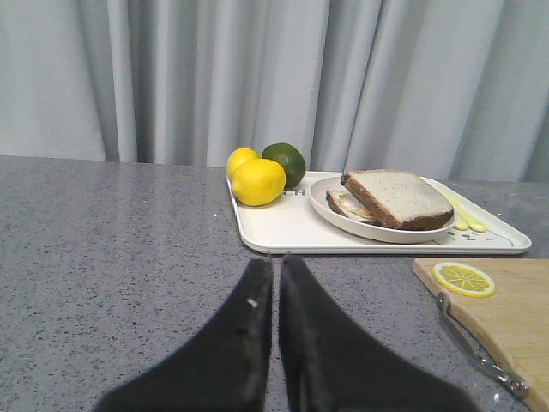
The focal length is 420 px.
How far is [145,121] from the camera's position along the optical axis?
715mm

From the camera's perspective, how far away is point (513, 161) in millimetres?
863

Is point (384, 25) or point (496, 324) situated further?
point (384, 25)

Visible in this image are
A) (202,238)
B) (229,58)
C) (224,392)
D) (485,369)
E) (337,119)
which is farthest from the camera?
(337,119)

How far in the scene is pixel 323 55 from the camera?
0.71 m

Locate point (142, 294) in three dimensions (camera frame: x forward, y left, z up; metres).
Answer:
(0.374, 0.117, -0.095)

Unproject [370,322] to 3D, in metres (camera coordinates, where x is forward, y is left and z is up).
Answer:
(0.369, -0.083, -0.118)

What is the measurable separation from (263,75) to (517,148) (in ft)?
1.77

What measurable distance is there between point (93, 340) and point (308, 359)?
0.961ft

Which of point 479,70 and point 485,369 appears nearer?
point 485,369

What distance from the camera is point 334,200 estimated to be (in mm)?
586

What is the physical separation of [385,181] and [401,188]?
0.87 inches

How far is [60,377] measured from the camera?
28.2cm

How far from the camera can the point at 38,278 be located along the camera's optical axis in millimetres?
381

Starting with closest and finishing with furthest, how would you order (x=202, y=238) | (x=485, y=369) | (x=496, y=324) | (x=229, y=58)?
(x=485, y=369)
(x=496, y=324)
(x=202, y=238)
(x=229, y=58)

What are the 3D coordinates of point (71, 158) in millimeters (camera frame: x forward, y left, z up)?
(692, 333, 47)

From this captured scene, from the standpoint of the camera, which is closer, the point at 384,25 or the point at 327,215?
the point at 327,215

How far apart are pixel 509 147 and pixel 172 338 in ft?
2.57

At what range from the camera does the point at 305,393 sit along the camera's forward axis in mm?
73

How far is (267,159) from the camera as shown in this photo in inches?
25.31

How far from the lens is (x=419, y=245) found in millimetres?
519

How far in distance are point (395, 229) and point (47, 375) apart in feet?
1.21

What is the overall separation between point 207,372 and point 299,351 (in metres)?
0.02
